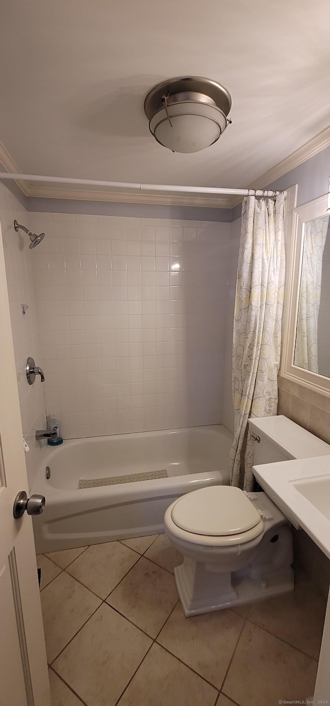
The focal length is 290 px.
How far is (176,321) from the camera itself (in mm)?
2332

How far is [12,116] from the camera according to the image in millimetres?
1173

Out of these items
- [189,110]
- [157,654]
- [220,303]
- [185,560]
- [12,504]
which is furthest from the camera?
[220,303]

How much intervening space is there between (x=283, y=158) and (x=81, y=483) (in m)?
2.50

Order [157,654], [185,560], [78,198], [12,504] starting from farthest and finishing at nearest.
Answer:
[78,198]
[185,560]
[157,654]
[12,504]

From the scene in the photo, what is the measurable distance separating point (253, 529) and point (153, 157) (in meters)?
1.88

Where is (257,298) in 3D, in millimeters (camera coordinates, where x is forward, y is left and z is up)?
(1579, -509, 302)

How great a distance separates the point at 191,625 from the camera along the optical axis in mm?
1327

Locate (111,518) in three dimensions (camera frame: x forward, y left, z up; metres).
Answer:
(1.77, 0.33, -1.02)

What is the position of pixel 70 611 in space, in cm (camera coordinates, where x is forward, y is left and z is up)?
(139, 46, -125)

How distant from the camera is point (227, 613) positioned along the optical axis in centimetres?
139

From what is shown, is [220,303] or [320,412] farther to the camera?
[220,303]

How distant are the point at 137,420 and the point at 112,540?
0.88 m

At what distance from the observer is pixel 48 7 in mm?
746

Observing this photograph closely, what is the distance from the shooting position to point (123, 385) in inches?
92.3

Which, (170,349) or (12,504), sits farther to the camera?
(170,349)

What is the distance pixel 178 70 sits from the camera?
3.16 ft

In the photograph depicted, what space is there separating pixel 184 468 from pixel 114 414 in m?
0.75

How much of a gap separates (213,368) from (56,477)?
4.92 ft

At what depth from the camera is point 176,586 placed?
1.50 metres

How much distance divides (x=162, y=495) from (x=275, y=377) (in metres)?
0.99

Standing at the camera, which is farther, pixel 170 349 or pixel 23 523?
pixel 170 349

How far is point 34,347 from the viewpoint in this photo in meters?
1.97
